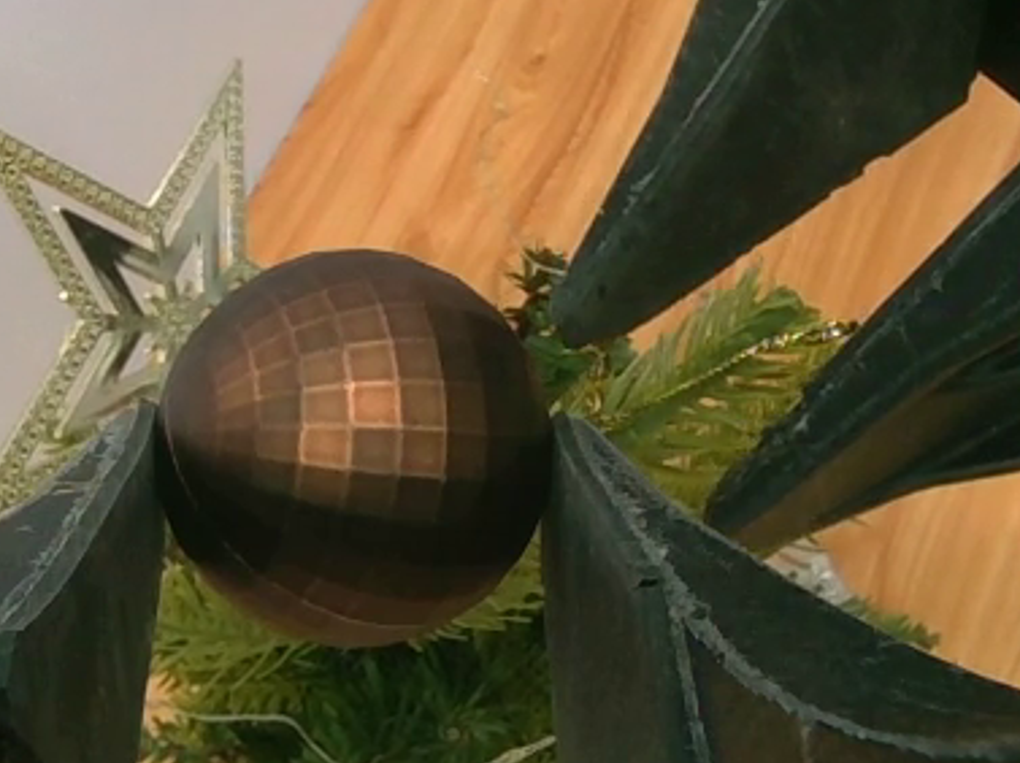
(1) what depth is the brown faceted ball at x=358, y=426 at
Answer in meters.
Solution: 0.12 m
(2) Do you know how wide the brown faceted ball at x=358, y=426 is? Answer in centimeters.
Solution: 4 cm
